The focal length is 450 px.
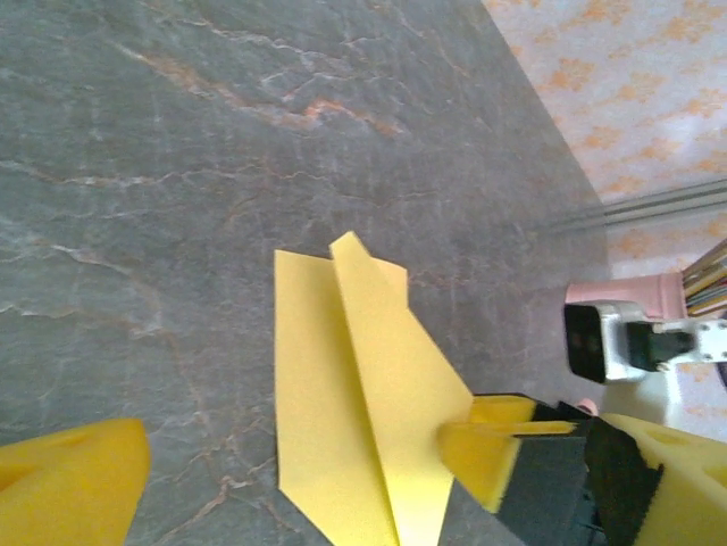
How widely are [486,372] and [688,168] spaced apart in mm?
589

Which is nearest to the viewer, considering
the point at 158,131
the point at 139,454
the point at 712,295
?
the point at 139,454

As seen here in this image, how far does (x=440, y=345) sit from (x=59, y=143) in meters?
0.24

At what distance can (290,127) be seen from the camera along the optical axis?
0.729 ft

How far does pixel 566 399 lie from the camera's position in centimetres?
47.9

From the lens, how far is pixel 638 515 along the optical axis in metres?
0.08

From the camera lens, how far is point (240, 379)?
0.18 m

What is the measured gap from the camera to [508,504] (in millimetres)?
189

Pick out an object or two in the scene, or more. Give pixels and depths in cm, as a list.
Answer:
- paper plane (364, 397): 22.2 cm

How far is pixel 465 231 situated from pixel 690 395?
53.6cm

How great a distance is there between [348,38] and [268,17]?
0.06m

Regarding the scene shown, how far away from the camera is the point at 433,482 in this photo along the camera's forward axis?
0.745ft

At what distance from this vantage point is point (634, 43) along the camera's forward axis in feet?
1.65

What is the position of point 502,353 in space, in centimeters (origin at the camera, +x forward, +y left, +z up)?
(37.4, -12.1, -6.6)

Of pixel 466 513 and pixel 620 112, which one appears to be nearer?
pixel 466 513

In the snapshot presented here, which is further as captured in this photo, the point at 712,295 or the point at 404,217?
the point at 712,295

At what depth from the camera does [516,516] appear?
18.9 cm

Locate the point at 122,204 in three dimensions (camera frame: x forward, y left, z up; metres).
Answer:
(0.155, 0.083, 0.024)
